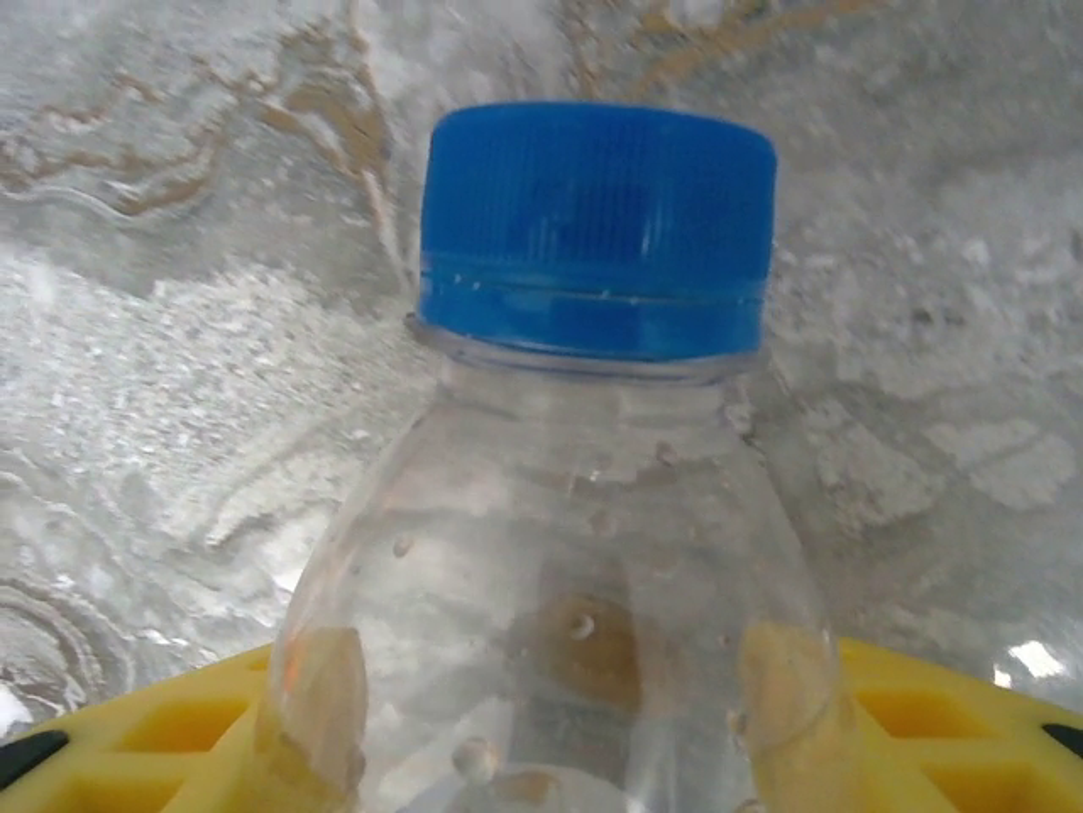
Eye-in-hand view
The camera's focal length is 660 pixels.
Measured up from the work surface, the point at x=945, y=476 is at 0.0 inches.
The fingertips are 0.8 inches off the work surface.
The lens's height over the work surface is 4.0 inches.
